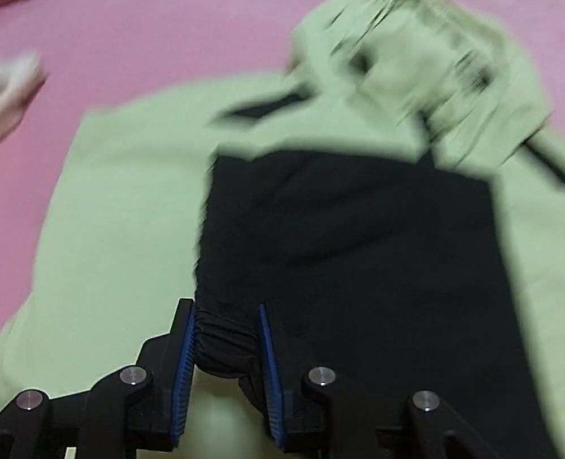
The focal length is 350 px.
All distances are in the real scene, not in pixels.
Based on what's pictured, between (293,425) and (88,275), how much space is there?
0.144 metres

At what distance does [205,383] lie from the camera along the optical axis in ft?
0.451

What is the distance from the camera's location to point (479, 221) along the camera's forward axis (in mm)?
179

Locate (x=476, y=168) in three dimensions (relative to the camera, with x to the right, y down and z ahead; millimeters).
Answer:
(128, -38, 200)

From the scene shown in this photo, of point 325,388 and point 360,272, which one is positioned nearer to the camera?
point 325,388

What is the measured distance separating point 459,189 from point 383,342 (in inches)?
4.13

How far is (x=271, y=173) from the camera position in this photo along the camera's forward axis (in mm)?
183

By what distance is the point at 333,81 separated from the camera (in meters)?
0.234

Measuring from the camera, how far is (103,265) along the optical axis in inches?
6.59

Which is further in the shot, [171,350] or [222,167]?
[222,167]

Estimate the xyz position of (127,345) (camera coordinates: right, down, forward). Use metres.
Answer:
(-0.071, 0.055, 0.145)

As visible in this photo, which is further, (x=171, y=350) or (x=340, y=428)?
(x=171, y=350)

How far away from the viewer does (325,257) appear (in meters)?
0.165

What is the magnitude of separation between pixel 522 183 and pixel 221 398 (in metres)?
0.220

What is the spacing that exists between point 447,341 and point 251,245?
104 mm

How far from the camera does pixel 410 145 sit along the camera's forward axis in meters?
0.208

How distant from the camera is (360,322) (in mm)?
149
